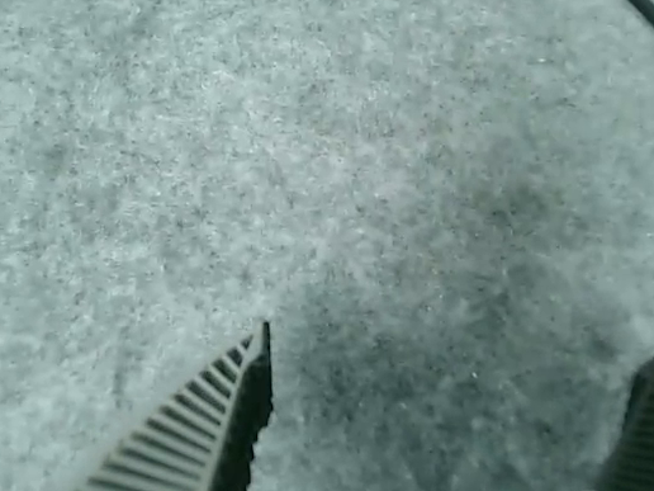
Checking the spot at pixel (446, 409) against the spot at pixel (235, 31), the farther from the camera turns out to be the spot at pixel (235, 31).
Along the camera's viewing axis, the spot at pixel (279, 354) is 15.3 cm out.
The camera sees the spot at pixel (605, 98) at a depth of 17.3 cm.
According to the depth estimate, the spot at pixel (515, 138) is 16.9 cm from the camera.
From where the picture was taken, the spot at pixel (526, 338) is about 15.4 cm away.
